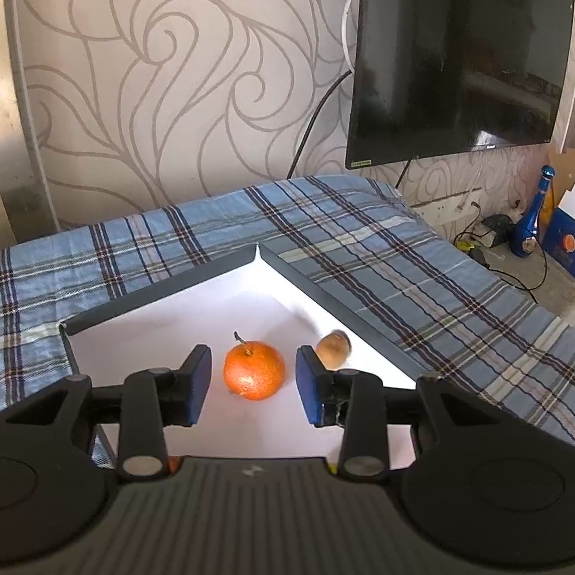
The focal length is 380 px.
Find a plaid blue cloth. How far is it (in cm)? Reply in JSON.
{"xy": [355, 232], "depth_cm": 39.0}
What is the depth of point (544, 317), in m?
0.282
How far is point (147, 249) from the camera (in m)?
0.363
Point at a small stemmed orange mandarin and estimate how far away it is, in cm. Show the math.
Pixel: (253, 369)
Edges: (225, 359), (285, 381)
Size in the image = √((285 - 225)² + (381 - 359)²) = 64 px
Actual size ≈ 4.0 cm
Distance = focal length · actual size / size in the image = 380 · 4.0 / 64 = 23.8 cm
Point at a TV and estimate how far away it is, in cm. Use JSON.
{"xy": [455, 53], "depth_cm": 52.6}
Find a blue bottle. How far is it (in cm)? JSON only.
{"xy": [530, 223], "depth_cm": 93.1}
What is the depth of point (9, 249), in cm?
32.7
